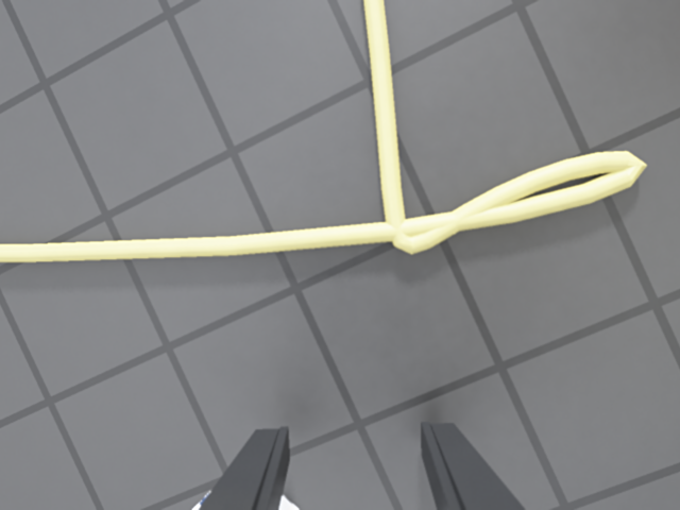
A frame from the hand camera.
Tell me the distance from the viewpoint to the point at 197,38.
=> 0.123 meters
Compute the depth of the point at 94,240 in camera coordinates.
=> 0.130 meters
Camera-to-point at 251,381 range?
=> 0.127 meters
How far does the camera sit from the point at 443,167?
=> 0.116 meters
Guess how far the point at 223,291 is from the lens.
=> 0.126 meters
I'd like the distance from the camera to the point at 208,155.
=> 0.124 meters
